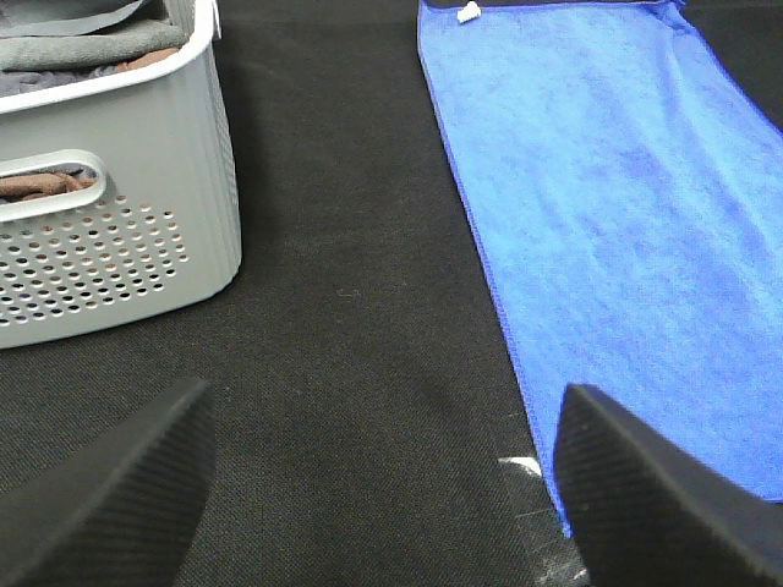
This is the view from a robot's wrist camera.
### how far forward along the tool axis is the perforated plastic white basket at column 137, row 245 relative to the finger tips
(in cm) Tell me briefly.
Something like 25.1 cm.

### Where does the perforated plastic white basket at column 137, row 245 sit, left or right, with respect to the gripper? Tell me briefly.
I'm going with left.

